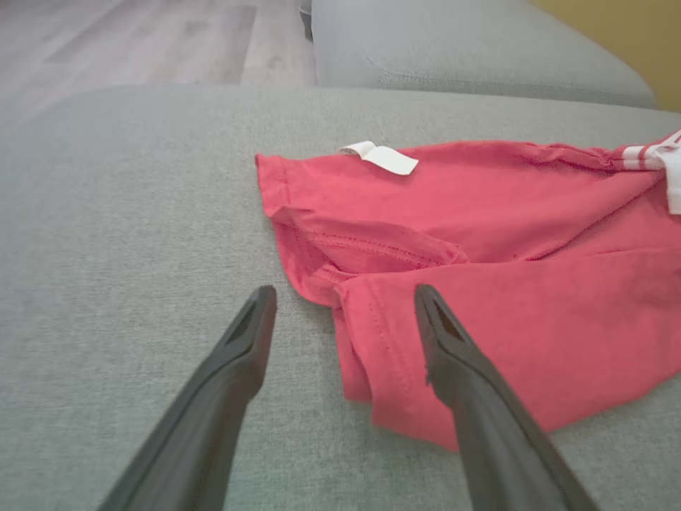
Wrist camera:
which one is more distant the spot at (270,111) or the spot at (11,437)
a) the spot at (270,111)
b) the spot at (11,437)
a
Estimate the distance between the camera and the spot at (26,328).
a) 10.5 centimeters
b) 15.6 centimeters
b
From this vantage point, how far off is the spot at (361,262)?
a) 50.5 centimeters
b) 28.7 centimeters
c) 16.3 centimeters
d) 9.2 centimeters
c
